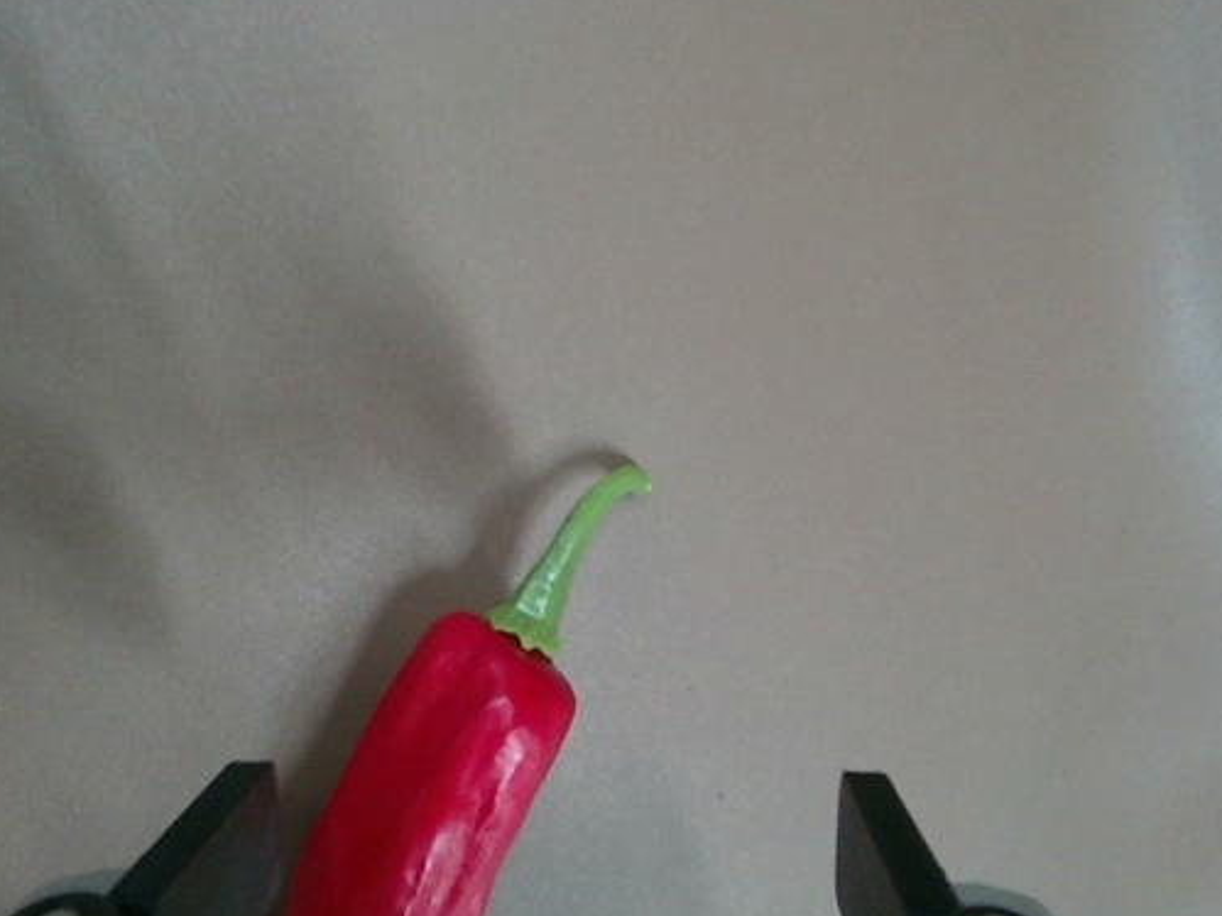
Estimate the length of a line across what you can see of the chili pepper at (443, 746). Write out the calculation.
Physical size ≈ 3.7 cm
Edges: (372, 717), (541, 788)
Size in the image = √((541 − 372)² + (788 − 717)²) = 183 px
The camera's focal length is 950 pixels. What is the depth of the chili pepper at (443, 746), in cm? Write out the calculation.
Depth = focal length × physical size ÷ size in the image = 950 × 3.7 ÷ 183 = 19.2 cm
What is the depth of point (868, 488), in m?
0.256
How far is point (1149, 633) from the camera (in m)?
0.315
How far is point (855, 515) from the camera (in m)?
0.256
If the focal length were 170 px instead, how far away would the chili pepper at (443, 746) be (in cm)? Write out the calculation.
Depth = focal length × physical size ÷ size in the image = 170 × 3.7 ÷ 183 = 3.4 cm
